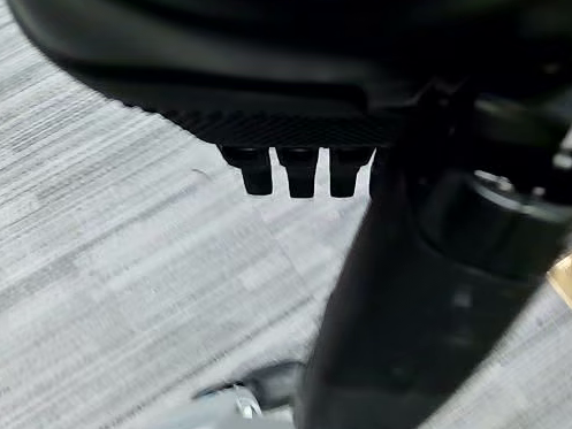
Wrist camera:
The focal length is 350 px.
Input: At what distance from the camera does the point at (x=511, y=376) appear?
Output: 52.0 cm
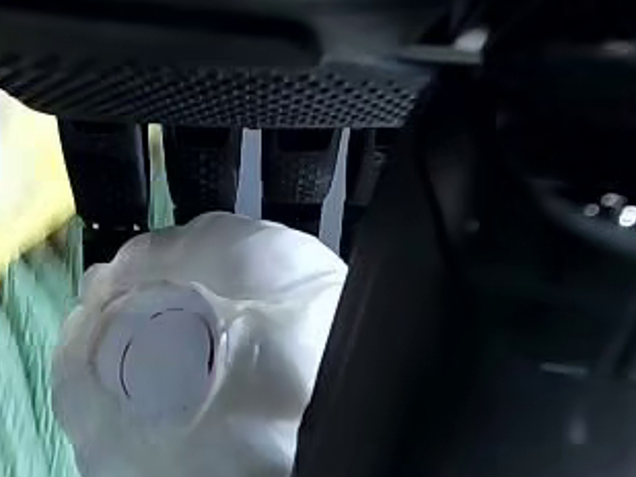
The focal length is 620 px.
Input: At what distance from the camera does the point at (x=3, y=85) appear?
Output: 7.1 cm
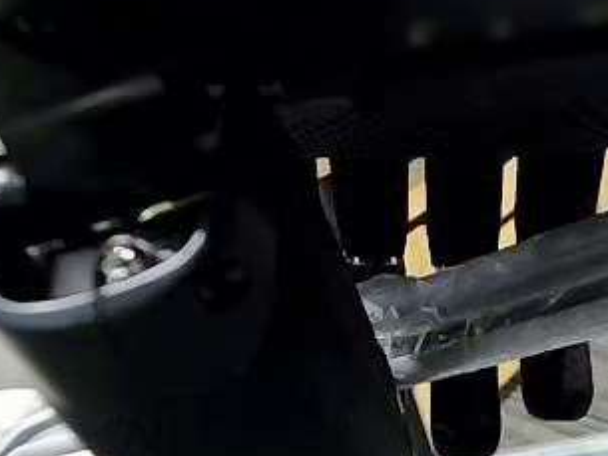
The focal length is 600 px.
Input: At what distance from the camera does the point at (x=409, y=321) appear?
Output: 9.1 cm
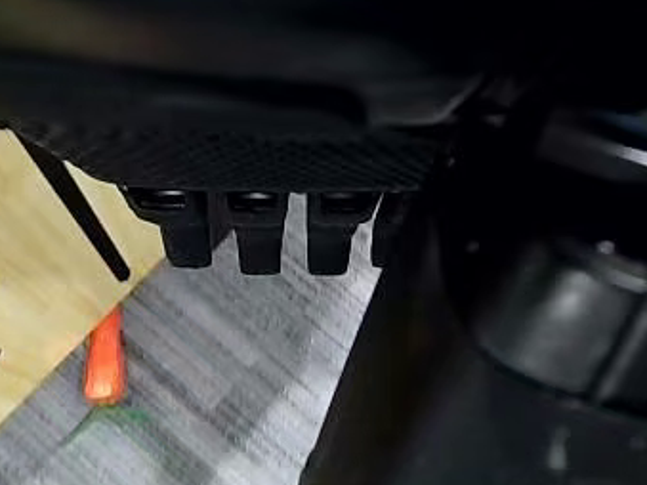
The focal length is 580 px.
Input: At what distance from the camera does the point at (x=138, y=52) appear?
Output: 5.3 cm
